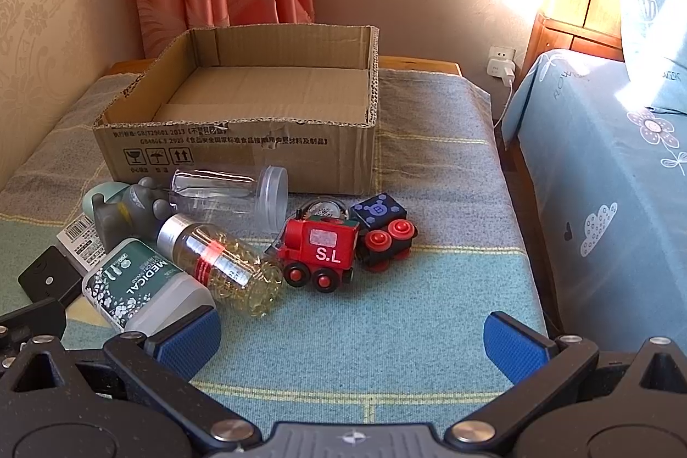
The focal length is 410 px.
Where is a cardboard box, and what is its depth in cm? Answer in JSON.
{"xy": [289, 97], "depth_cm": 45.7}
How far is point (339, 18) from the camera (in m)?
1.13
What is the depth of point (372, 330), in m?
0.28
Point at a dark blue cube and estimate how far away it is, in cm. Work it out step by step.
Position in the image: (378, 211)
Opposite edges: (358, 220), (398, 203)
Apparent size = √((398 - 358)² + (220 - 203)²) = 43 px
Physical size ≈ 3.6 cm
Depth = focal length × physical size / apparent size = 410 × 3.6 / 43 = 34.3 cm
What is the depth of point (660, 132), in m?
0.71
